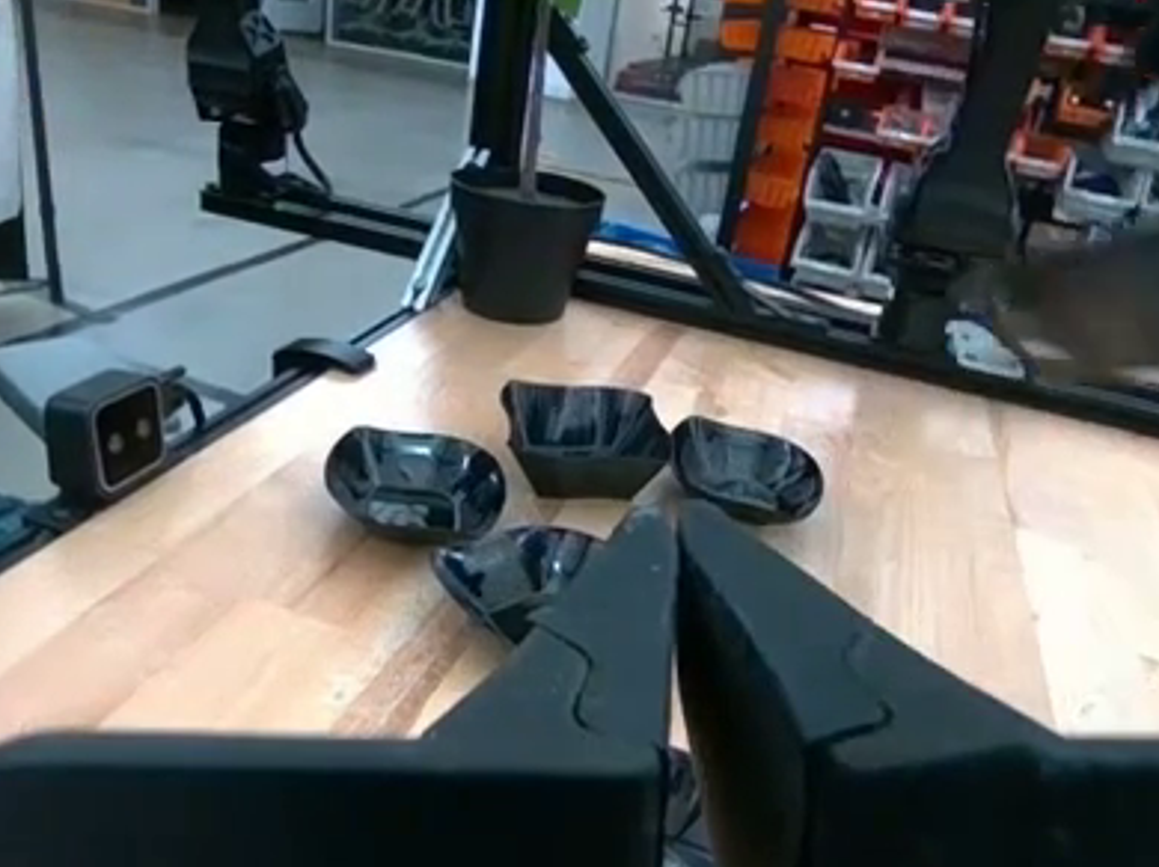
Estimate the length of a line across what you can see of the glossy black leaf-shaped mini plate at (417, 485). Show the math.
Actual size ≈ 8.5 cm
Edges: (324, 478), (504, 496)
Size in the image = √((504 - 324)² + (496 - 478)²) = 181 px
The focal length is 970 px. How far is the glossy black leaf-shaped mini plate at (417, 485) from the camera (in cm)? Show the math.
Depth = focal length × actual size / size in the image = 970 × 8.5 / 181 = 45.6 cm
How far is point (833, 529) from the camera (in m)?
0.516
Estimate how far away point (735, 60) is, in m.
3.060
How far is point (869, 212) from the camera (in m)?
2.880
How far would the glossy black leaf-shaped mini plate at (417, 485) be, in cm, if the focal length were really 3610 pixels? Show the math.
Depth = focal length × actual size / size in the image = 3610 × 8.5 / 181 = 169.5 cm
